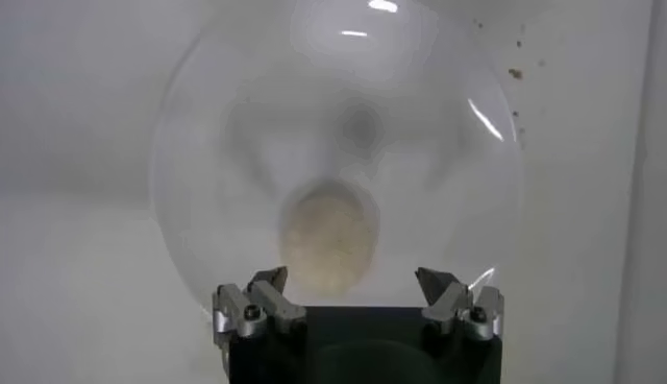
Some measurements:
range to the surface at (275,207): 29.8 cm.
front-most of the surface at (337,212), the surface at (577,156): The surface at (337,212).
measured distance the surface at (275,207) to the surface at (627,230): 37.5 cm.
